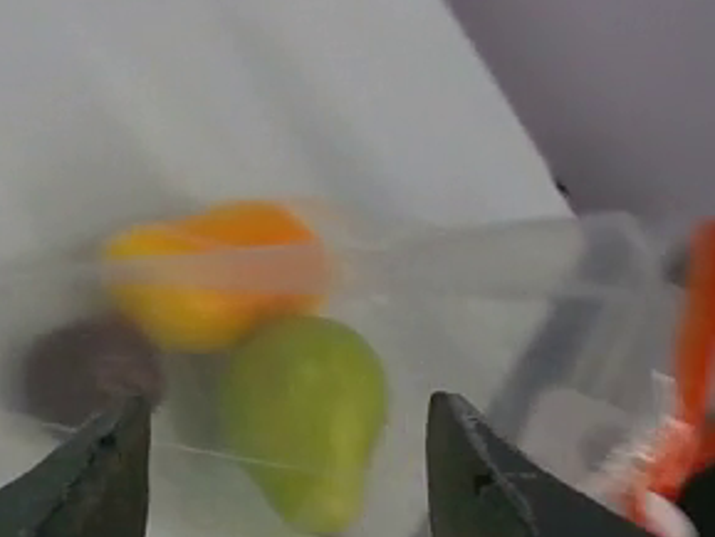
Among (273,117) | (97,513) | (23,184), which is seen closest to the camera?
(97,513)

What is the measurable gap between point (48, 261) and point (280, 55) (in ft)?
0.721

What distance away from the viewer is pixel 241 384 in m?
0.400

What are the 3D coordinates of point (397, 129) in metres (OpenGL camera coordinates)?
(0.023, 0.089, -0.618)

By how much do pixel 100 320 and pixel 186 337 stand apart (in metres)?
0.036

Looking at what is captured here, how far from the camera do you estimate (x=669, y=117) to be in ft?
2.513

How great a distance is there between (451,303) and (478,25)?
303mm

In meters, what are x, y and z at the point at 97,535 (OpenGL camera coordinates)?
(-0.029, -0.030, -0.106)

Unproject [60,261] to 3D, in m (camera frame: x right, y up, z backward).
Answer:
(-0.123, 0.004, -0.391)

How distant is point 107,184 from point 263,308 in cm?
9.0

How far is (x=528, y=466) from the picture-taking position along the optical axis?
11.2 cm

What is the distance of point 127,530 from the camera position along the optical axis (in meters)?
0.125

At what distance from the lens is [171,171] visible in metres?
0.456

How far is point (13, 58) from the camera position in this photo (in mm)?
407

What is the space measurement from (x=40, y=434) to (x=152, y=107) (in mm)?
174

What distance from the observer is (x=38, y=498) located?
0.325 feet

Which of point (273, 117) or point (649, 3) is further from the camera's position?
point (649, 3)

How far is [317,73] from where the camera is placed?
57.4 cm

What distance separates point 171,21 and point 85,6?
5.4cm

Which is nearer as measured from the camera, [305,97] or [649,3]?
[305,97]

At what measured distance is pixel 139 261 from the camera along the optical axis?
0.401 m

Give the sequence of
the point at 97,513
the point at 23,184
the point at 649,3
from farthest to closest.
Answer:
1. the point at 649,3
2. the point at 23,184
3. the point at 97,513
